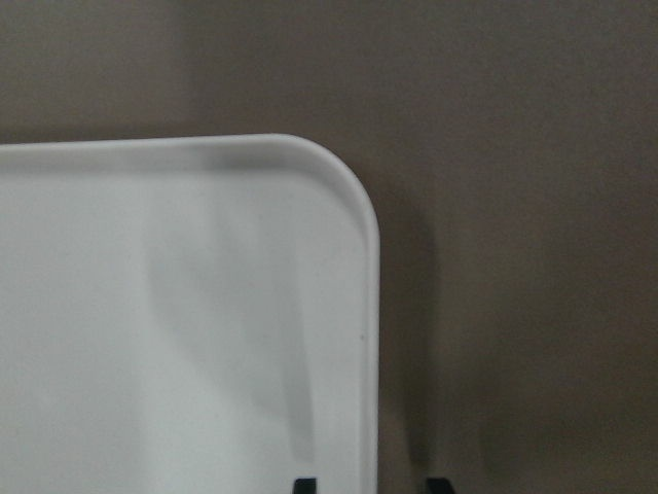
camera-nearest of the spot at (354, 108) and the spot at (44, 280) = spot at (354, 108)
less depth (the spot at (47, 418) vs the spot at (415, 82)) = spot at (415, 82)
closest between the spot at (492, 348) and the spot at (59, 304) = spot at (492, 348)
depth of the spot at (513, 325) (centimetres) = 14.7
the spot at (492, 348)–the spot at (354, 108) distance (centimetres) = 8.8
